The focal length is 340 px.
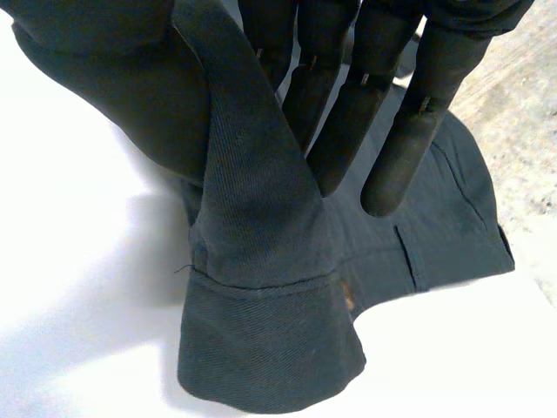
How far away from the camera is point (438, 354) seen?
0.259 meters

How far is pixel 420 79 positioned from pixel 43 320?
0.159 meters

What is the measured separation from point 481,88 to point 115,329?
64.4 centimetres

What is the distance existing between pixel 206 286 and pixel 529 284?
576 millimetres

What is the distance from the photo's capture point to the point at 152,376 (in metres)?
0.134

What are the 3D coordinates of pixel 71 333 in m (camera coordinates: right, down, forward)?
(-0.077, 0.048, 0.128)

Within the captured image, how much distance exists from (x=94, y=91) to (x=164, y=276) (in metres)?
0.110

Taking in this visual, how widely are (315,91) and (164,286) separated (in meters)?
0.106

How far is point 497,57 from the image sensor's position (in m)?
0.550

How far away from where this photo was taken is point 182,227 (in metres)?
0.175

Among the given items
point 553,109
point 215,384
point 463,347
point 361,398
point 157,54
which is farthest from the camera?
point 553,109

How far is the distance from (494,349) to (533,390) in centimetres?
5.7

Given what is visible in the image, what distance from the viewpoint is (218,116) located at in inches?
3.36

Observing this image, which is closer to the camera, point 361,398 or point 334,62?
point 334,62

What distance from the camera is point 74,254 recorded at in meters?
0.142

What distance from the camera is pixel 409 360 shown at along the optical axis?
234 mm

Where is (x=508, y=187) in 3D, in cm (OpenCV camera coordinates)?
(37.9, -3.0, 55.2)

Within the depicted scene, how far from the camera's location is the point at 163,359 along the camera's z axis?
0.140m

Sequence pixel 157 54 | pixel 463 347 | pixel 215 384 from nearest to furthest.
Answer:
pixel 157 54
pixel 215 384
pixel 463 347

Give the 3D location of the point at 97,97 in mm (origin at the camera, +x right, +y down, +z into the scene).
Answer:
(-34, -21, 65)

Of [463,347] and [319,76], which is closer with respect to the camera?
[319,76]

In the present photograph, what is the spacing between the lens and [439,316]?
11.34 inches

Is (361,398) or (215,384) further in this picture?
(361,398)
